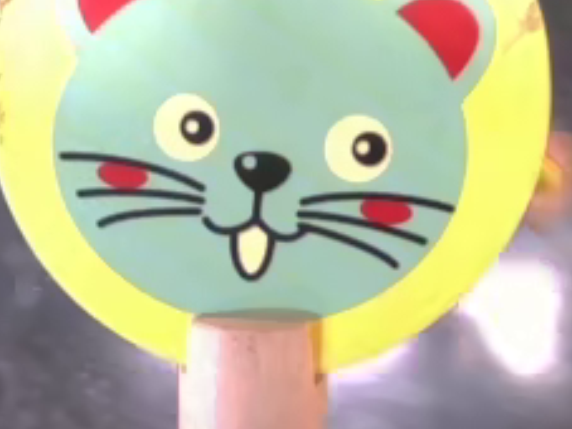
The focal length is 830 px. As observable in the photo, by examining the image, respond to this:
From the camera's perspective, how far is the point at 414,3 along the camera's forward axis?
78mm

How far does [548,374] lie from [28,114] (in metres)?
0.179

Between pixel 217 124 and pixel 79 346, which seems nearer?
pixel 217 124

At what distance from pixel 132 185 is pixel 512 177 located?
3.7cm

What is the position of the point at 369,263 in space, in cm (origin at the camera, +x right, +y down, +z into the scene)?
(0.8, 0.5, 8.1)

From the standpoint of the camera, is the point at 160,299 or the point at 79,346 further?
the point at 79,346

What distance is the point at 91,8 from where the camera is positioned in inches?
3.08

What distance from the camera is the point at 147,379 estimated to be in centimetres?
23.0

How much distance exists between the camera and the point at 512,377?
8.76 inches

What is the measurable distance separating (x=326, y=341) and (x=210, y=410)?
13 mm

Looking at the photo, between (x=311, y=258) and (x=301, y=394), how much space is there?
14mm

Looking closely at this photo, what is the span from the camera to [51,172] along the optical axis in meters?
0.081

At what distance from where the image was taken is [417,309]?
0.271 feet

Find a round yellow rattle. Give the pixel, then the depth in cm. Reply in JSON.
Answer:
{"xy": [270, 112], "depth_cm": 7.9}

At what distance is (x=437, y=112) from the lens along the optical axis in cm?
7.9

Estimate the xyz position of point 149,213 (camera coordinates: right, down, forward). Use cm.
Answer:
(-1.3, 0.0, 8.1)

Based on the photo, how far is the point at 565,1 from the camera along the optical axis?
0.678 feet
